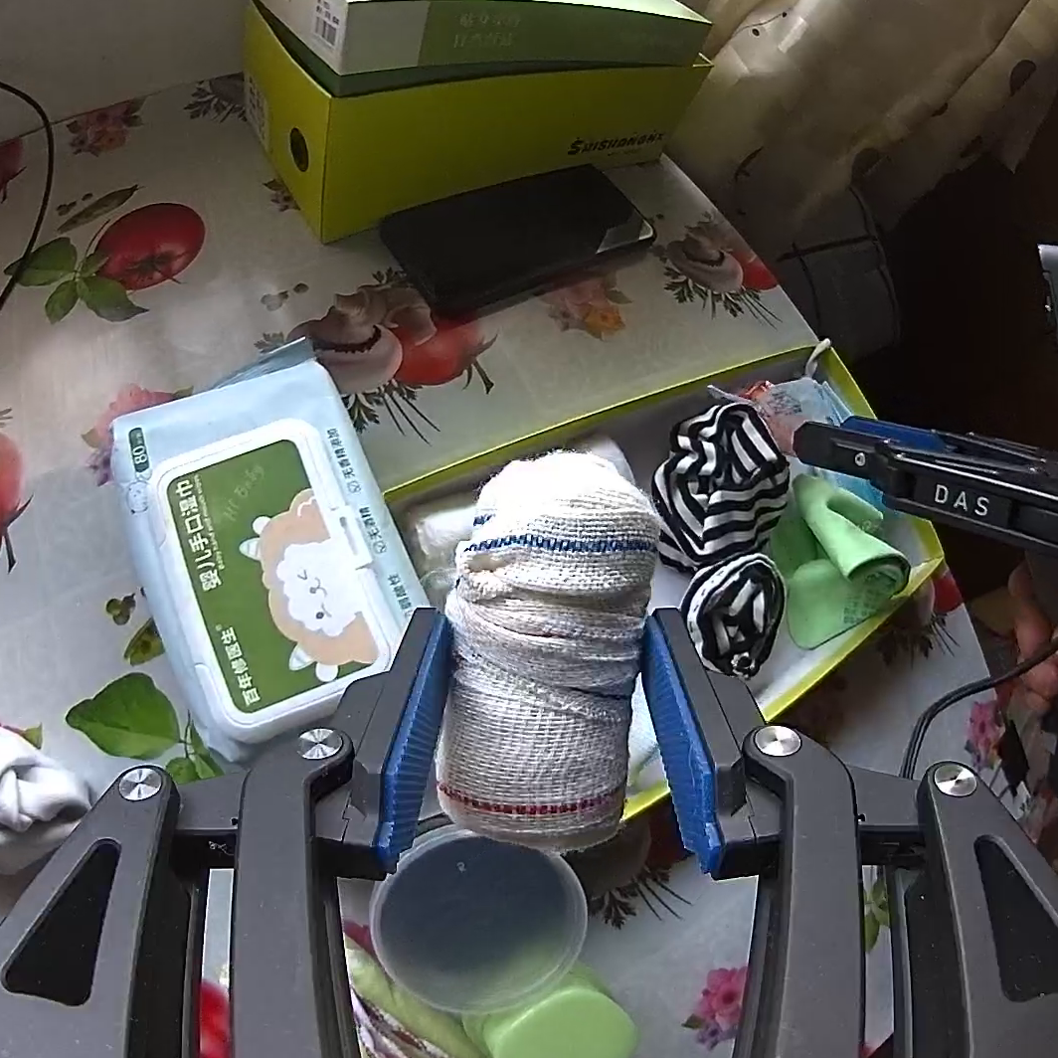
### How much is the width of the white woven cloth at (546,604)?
3.5 cm

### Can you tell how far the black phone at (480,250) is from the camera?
32.4 cm

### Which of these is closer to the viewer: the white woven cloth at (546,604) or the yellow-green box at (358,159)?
the white woven cloth

